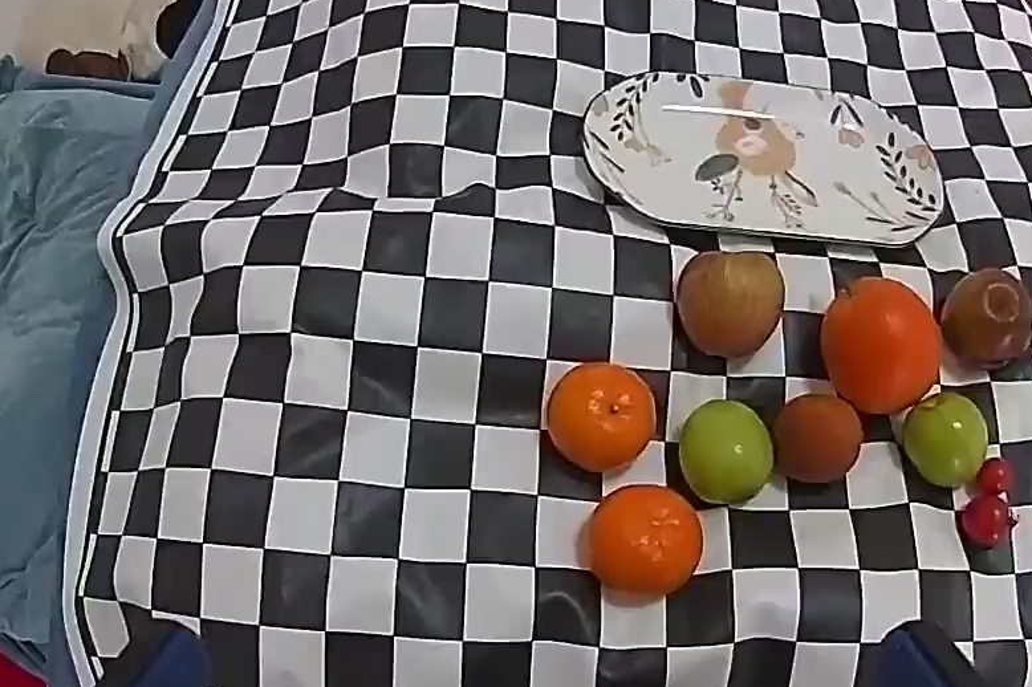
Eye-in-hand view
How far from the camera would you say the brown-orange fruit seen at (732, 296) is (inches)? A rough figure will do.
18 inches

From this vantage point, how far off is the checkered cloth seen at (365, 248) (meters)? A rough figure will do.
0.49 meters

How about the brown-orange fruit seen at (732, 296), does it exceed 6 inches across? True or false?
False

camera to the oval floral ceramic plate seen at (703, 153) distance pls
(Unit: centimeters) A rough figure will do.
58 centimeters

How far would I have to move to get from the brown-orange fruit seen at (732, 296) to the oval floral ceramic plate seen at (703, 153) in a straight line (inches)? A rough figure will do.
7 inches

